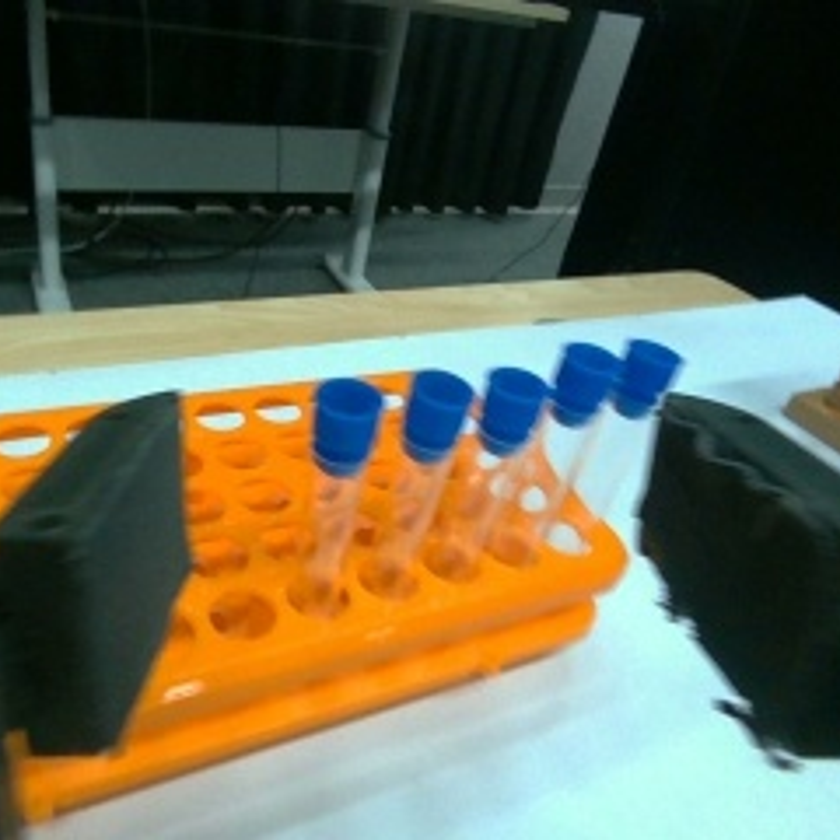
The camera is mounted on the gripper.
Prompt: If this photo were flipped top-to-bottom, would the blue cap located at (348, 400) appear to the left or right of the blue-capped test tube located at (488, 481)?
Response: Left.

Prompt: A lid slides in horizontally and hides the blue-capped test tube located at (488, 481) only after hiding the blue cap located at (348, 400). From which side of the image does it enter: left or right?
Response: Left.

